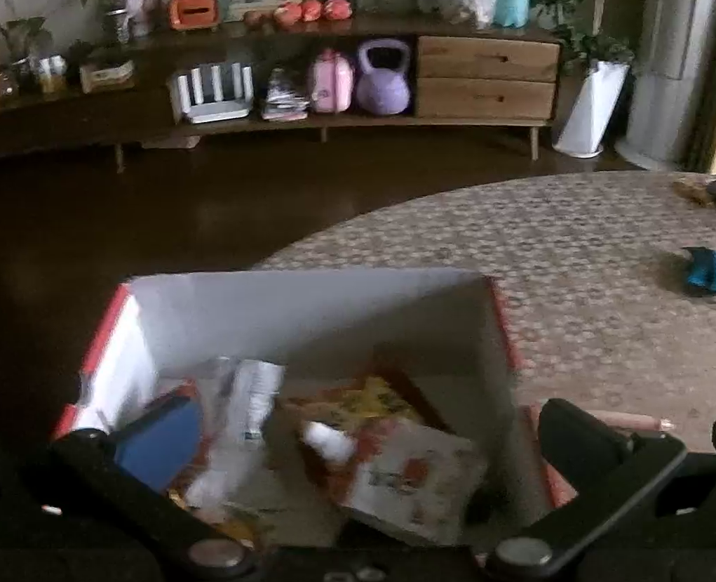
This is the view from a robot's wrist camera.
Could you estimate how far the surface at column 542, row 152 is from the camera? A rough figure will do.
187 cm.
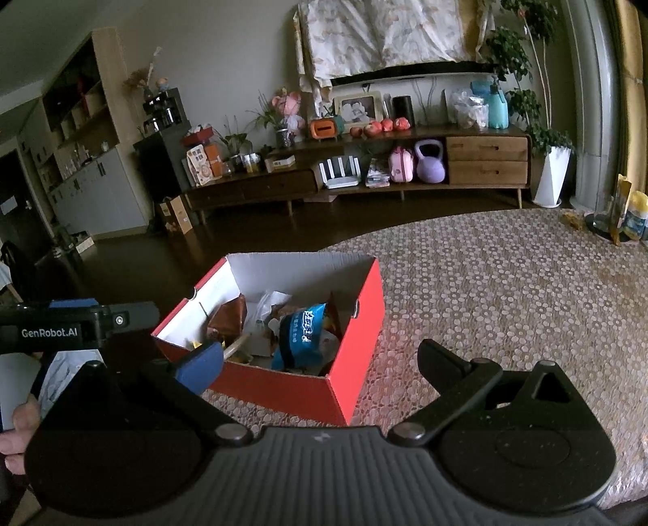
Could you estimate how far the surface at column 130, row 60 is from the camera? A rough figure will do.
196 cm.
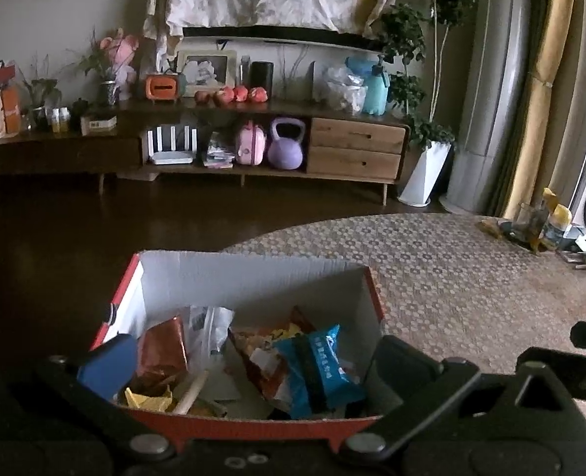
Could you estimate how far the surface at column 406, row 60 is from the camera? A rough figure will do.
178 cm.
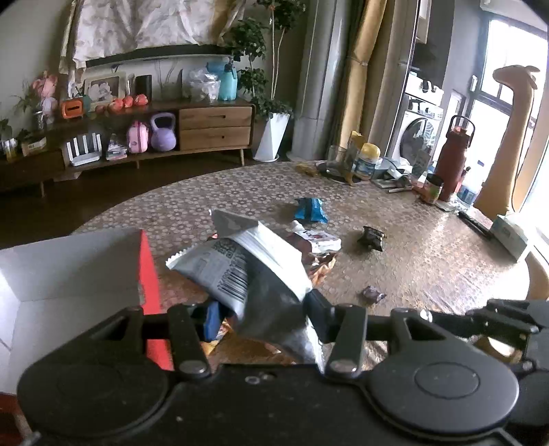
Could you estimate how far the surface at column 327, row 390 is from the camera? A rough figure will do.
5 cm.
